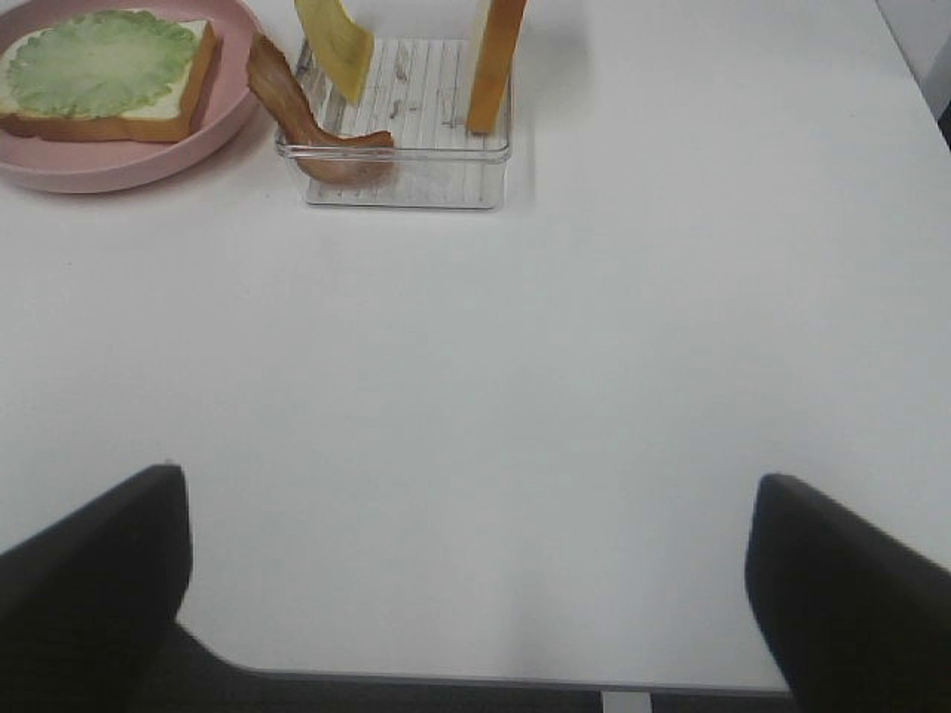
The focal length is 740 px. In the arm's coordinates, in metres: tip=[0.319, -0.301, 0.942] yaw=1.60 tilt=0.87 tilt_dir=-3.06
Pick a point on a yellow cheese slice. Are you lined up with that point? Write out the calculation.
Yellow cheese slice: pixel (342, 45)
Spot straight below the gripper: (492, 656)
Gap right in the image ≈ -0.095 m
Gap up in the image ≈ 0.377 m
Image right, in the arm's axes = (cos(yaw), sin(yaw)) = (cos(1.60), sin(1.60)) = (-0.029, 1.000)
Image up, in the arm's axes = (-sin(yaw), cos(yaw)) = (-1.000, -0.029)
Move = gap right * image right + gap up * image up = -0.095 * (-0.029, 1.000) + 0.377 * (-1.000, -0.029) = (-0.374, -0.106) m
New position = tip + move = (0.319, -0.301) + (-0.374, -0.106) = (-0.055, -0.407) m
Distance to move = sqrt((-0.374)^2 + (-0.106)^2) = 0.389 m
Lined up (within 0.02 m)? 0.389 >= 0.02, so no
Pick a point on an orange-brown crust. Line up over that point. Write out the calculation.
Orange-brown crust: pixel (110, 127)
Spot straight below the gripper: (492, 656)
Gap right in the image ≈ -0.230 m
Gap up in the image ≈ 0.302 m
Image right, in the arm's axes = (cos(yaw), sin(yaw)) = (cos(1.60), sin(1.60)) = (-0.029, 1.000)
Image up, in the arm's axes = (-sin(yaw), cos(yaw)) = (-1.000, -0.029)
Move = gap right * image right + gap up * image up = -0.230 * (-0.029, 1.000) + 0.302 * (-1.000, -0.029) = (-0.295, -0.239) m
New position = tip + move = (0.319, -0.301) + (-0.295, -0.239) = (0.024, -0.540) m
Distance to move = sqrt((-0.295)^2 + (-0.239)^2) = 0.380 m
Lined up before moving (within 0.02 m)? 0.380 >= 0.02, so no
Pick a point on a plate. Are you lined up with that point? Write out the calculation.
Plate: pixel (61, 167)
Spot straight below the gripper: (492, 656)
Gap right in the image ≈ -0.262 m
Gap up in the image ≈ 0.282 m
Image right, in the arm's axes = (cos(yaw), sin(yaw)) = (cos(1.60), sin(1.60)) = (-0.029, 1.000)
Image up, in the arm's axes = (-sin(yaw), cos(yaw)) = (-1.000, -0.029)
Move = gap right * image right + gap up * image up = -0.262 * (-0.029, 1.000) + 0.282 * (-1.000, -0.029) = (-0.274, -0.270) m
New position = tip + move = (0.319, -0.301) + (-0.274, -0.270) = (0.045, -0.571) m
Distance to move = sqrt((-0.274)^2 + (-0.270)^2) = 0.385 m
Lined up (within 0.02 m)? 0.385 >= 0.02, so no
